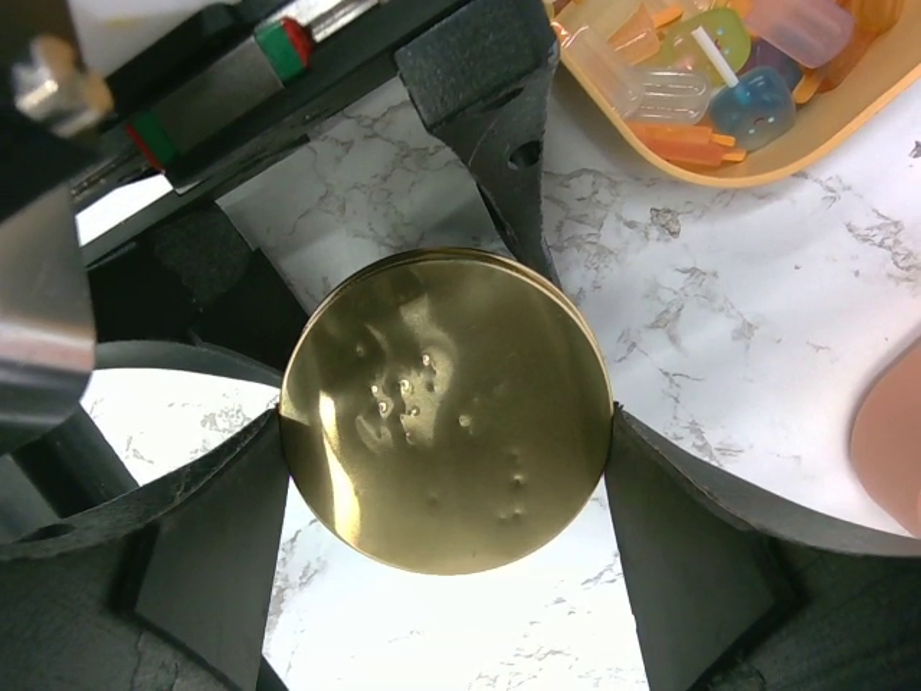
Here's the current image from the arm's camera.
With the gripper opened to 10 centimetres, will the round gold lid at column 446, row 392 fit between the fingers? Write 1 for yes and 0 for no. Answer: 1
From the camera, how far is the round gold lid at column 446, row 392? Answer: 0.135 metres.
